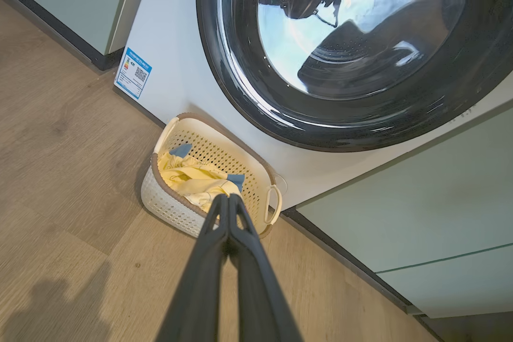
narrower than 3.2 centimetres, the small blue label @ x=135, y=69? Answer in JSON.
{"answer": false}

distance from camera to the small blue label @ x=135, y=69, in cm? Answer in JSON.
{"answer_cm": 54.5}

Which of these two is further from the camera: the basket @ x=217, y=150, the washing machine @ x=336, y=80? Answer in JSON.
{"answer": "basket"}

